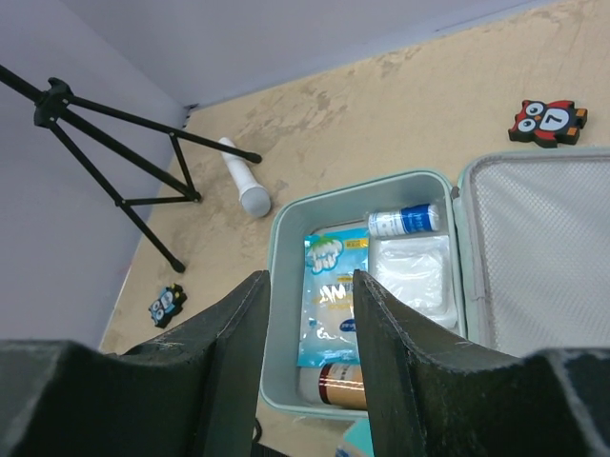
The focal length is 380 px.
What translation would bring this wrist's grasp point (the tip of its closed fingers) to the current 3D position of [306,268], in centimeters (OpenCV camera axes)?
(-0.7, 2.7, 36.0)

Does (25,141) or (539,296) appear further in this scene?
(25,141)

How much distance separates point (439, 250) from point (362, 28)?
1.444 ft

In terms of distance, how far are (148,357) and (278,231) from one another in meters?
0.418

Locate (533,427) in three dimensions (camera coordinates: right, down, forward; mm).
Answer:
(21, 18, 35)

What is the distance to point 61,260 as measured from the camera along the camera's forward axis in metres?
0.729

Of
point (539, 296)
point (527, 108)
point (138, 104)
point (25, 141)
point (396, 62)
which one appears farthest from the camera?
point (138, 104)

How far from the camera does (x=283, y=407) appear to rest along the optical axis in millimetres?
379

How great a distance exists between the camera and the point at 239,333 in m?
0.093

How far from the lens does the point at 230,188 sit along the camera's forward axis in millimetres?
712

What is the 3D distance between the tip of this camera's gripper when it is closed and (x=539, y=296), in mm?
248

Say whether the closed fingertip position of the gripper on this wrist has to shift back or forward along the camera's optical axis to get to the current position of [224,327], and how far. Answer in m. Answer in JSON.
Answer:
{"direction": "back", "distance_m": 0.062}

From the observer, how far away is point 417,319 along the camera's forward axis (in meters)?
0.094

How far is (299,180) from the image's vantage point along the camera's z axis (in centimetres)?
62.0

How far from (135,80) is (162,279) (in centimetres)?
49.2

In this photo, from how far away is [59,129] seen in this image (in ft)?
1.715

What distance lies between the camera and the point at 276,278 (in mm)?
461

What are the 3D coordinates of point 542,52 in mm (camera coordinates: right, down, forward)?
(301, -238, 485)

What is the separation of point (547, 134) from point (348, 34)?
0.400m

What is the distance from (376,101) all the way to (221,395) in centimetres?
59.7

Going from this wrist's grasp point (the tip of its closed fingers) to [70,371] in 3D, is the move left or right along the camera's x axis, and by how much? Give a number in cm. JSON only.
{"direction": "left", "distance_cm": 2.1}

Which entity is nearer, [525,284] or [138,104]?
[525,284]

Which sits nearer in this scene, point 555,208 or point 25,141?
point 555,208

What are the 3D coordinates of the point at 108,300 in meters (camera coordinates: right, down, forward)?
(-0.441, 0.142, 0.802)

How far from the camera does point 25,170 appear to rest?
0.683m

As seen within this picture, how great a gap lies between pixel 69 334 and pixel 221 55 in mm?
643

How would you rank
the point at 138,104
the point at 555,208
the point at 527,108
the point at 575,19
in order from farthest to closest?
1. the point at 138,104
2. the point at 575,19
3. the point at 527,108
4. the point at 555,208
